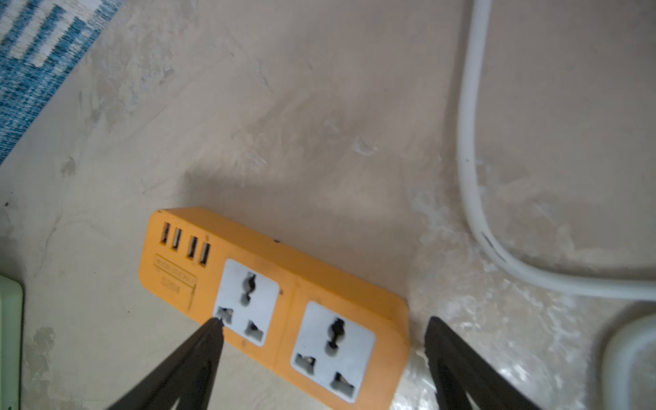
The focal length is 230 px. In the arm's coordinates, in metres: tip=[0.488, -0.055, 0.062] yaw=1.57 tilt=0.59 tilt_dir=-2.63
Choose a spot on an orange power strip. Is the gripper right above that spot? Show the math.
Orange power strip: at (312, 284)
Spot straight below the gripper: (335, 319)
Offset right in the image ≈ -0.011 m
Offset up in the image ≈ 0.015 m
Image right, in the arm's axes = (cos(yaw), sin(yaw)) = (cos(1.57), sin(1.57)) = (0.001, 1.000)
Image up, in the arm's axes = (-sin(yaw), cos(yaw)) = (-1.000, 0.001)
Move = offset right · image right + offset up · image up = -0.011 · (0.001, 1.000) + 0.015 · (-1.000, 0.001) = (-0.015, -0.011) m
New position = tip + move = (0.488, -0.055) + (-0.015, -0.011) = (0.473, -0.066) m
Distance to move = √((-0.015)² + (-0.011)²) = 0.019 m
Lined up (within 0.02 m)? 0.019 < 0.02, so yes
